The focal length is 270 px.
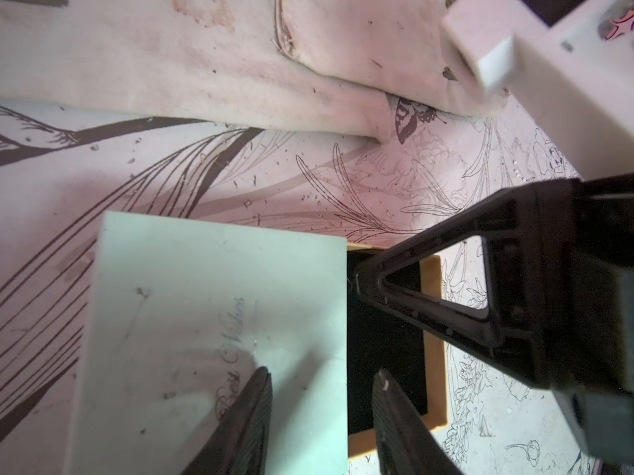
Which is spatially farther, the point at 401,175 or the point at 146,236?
the point at 401,175

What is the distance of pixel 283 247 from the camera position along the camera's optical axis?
0.357 feet

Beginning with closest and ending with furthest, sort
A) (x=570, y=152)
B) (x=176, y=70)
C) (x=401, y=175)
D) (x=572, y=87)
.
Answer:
(x=572, y=87) → (x=570, y=152) → (x=176, y=70) → (x=401, y=175)

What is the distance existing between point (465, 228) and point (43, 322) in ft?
0.529

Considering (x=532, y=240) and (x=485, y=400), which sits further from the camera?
(x=485, y=400)

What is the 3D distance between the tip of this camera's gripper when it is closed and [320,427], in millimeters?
24

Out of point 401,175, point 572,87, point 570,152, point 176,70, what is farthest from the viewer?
point 401,175

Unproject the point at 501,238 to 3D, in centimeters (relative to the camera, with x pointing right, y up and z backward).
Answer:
(6.7, 0.0, -9.6)

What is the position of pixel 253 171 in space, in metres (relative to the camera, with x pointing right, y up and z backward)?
(-0.035, 0.033, -0.144)

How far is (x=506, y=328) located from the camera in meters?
0.097

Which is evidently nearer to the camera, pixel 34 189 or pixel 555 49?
pixel 555 49

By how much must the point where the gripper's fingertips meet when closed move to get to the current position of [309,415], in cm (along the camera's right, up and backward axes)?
(-0.5, -1.6, -0.9)

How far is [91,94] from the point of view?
110mm

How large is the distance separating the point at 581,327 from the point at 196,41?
0.187 meters

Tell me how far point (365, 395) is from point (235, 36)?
18.6cm

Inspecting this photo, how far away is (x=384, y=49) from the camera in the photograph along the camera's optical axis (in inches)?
7.39

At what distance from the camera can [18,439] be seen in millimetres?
94

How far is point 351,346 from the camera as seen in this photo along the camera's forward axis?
0.134 metres

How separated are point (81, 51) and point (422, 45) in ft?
0.719

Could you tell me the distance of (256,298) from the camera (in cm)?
10.1

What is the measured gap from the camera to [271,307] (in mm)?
104

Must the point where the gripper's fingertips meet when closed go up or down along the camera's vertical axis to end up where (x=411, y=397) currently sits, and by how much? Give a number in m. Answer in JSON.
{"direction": "down", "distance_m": 0.034}

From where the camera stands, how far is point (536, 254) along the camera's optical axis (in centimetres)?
8.7

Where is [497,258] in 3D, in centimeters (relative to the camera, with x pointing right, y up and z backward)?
(6.9, -0.7, -10.0)

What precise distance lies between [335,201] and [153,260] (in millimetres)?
106

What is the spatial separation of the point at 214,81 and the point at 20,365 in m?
0.129

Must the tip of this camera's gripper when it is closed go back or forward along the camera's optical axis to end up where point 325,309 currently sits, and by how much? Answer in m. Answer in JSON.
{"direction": "forward", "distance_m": 0.019}
